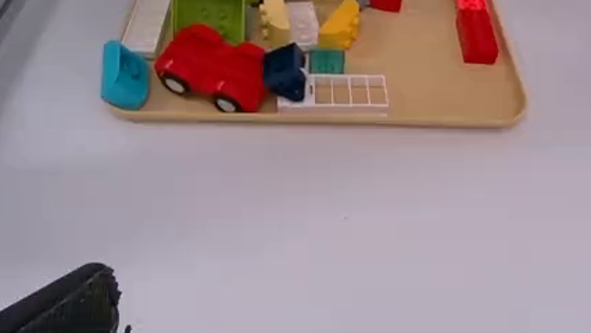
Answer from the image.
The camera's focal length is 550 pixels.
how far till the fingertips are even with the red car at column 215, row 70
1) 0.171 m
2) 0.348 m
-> 2) 0.348 m
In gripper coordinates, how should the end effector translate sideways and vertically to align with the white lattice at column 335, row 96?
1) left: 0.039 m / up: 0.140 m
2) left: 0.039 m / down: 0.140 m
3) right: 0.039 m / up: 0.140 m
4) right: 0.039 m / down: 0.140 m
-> 2) left: 0.039 m / down: 0.140 m
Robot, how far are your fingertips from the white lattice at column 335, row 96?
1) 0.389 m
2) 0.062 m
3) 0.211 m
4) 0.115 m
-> 1) 0.389 m
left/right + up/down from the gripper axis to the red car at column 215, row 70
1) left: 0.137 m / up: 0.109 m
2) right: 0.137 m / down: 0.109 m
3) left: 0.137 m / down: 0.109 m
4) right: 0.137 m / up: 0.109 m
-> 3) left: 0.137 m / down: 0.109 m
